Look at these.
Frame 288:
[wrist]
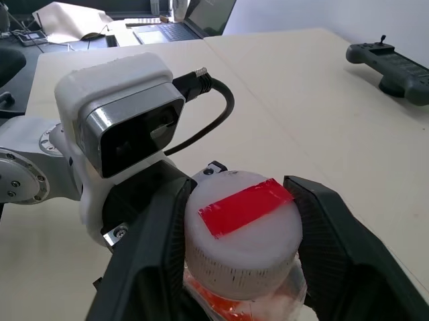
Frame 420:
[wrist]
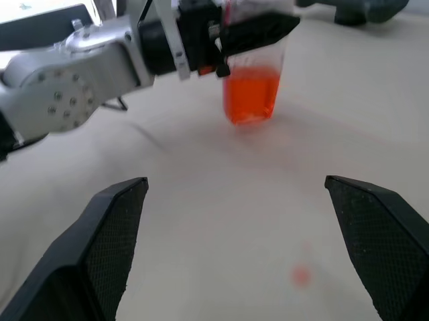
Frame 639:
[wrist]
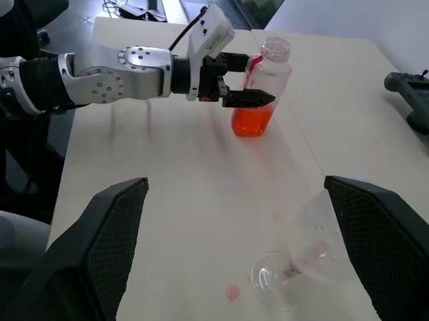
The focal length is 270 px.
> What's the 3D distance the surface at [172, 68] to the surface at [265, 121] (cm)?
17.6
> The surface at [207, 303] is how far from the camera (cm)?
28.5
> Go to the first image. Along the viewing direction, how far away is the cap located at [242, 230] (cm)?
7.9
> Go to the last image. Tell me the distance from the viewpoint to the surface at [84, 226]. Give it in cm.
6.5
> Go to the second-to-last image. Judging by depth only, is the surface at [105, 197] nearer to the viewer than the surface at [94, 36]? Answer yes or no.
yes
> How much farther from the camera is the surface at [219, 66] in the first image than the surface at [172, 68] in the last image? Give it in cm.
25.1
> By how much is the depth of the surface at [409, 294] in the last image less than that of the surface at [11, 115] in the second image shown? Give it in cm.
14.4
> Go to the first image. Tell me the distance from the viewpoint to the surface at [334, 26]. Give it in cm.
76.6
